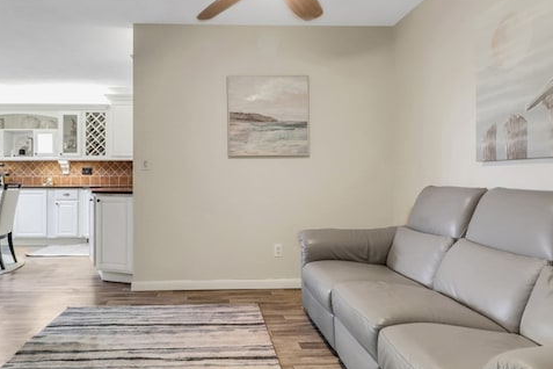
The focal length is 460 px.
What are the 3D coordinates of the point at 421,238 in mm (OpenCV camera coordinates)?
(926, 346, 2926)

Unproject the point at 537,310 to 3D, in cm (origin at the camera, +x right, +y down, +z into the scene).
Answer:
(100, 48, 175)

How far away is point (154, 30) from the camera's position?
434 centimetres

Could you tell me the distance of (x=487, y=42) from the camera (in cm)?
287

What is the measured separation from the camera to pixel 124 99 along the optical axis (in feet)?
24.8

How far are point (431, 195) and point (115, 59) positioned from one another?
164 inches

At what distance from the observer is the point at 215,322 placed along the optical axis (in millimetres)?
3307

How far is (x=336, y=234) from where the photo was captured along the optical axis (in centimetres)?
338

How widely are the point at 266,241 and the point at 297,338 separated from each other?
4.85ft

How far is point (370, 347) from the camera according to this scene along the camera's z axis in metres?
1.96

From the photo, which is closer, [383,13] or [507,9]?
[507,9]

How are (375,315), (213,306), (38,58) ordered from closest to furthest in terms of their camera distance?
1. (375,315)
2. (213,306)
3. (38,58)

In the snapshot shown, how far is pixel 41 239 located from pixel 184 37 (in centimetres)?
498

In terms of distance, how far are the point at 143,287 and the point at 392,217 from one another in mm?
2469

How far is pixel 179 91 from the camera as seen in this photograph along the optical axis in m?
4.35

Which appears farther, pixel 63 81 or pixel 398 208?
pixel 63 81

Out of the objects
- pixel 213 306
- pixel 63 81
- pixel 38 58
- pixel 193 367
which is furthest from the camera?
pixel 63 81

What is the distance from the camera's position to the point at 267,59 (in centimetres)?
443

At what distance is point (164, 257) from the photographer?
14.2 ft

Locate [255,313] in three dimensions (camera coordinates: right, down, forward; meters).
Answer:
(-0.16, 1.00, 3.52)

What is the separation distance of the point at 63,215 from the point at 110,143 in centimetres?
141

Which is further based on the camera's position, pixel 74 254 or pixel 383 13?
pixel 74 254

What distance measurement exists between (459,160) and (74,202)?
248 inches
